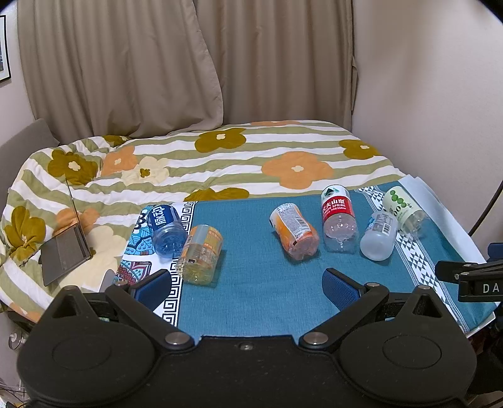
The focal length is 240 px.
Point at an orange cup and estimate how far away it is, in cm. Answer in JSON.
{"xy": [294, 232], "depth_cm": 35.1}
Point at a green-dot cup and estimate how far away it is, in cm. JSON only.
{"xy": [405, 208], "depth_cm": 37.5}
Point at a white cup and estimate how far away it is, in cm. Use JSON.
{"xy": [379, 235], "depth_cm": 33.0}
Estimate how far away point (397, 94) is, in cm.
87.4
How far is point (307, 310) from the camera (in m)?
0.310
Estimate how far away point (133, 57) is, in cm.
101.4
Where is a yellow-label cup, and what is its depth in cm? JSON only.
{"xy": [199, 258], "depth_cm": 32.4}
